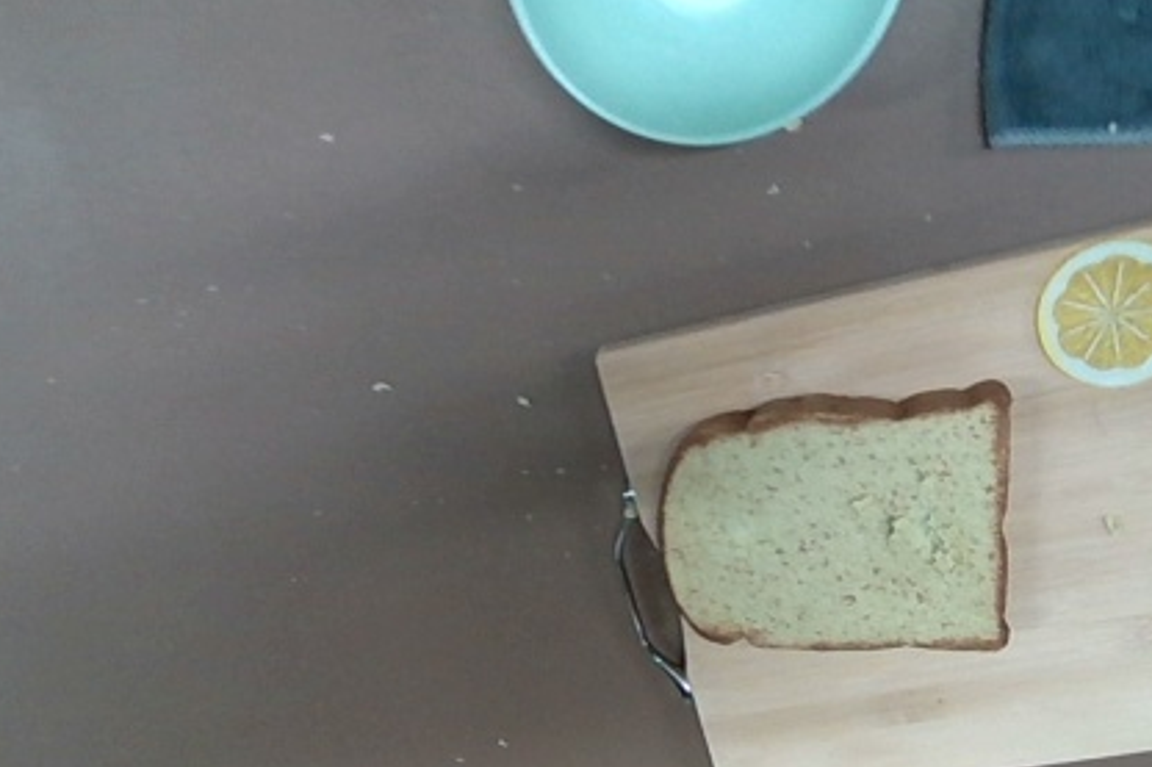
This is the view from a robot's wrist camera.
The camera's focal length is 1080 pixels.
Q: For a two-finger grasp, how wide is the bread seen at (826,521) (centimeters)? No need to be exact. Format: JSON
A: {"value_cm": 14}
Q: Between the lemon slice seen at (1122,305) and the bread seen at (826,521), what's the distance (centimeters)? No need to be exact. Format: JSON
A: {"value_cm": 14}
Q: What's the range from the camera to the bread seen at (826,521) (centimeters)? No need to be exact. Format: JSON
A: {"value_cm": 44}
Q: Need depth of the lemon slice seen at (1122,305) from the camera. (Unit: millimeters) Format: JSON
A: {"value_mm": 408}
